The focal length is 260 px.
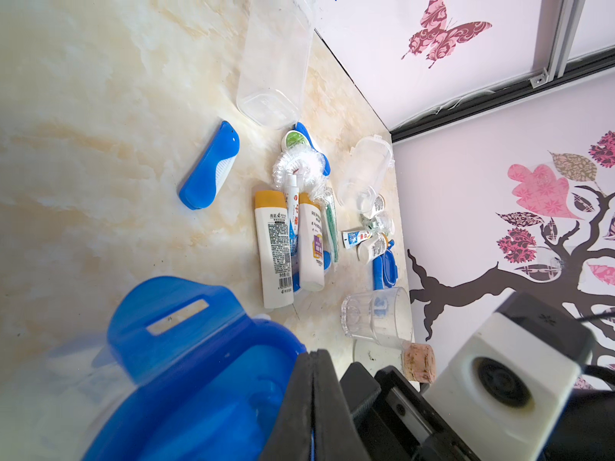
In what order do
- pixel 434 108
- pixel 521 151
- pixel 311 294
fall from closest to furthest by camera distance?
1. pixel 311 294
2. pixel 521 151
3. pixel 434 108

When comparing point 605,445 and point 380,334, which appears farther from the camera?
point 380,334

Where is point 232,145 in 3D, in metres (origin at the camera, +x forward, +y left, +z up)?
(0.265, 0.077, 0.083)

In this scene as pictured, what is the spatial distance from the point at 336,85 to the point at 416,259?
0.55m

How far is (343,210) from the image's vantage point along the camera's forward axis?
1.560 feet

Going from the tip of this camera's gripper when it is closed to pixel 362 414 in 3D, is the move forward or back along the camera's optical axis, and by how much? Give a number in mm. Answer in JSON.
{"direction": "forward", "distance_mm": 57}

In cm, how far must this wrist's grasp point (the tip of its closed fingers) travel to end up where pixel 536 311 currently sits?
9.8

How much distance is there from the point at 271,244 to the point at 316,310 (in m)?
0.14

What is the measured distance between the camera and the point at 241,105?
10.93 inches

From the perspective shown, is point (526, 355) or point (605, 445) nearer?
point (526, 355)

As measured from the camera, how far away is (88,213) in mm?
169

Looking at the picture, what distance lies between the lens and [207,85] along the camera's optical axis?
25.8 centimetres

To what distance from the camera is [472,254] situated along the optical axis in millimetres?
735

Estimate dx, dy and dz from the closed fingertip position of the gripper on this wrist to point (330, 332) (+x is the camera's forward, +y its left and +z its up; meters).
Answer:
(0.287, -0.033, -0.092)

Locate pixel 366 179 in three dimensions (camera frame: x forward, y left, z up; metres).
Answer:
(0.479, -0.112, 0.091)

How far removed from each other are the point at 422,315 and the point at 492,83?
66.9 cm

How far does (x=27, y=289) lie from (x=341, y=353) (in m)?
0.36

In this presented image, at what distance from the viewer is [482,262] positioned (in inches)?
28.34

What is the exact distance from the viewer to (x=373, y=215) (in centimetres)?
51.9

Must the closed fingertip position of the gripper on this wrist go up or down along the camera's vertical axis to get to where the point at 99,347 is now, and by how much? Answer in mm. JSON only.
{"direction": "down", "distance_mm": 22}

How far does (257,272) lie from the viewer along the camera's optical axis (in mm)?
283

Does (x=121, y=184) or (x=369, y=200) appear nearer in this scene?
(x=121, y=184)

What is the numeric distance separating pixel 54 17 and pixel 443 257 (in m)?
0.87

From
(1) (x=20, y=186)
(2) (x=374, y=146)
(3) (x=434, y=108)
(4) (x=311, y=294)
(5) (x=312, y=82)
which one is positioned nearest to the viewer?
(1) (x=20, y=186)

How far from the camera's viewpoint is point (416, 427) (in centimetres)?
14.9

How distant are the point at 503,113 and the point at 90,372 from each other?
984mm

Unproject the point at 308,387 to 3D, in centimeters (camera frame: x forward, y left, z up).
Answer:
(7.6, -0.1, -4.2)
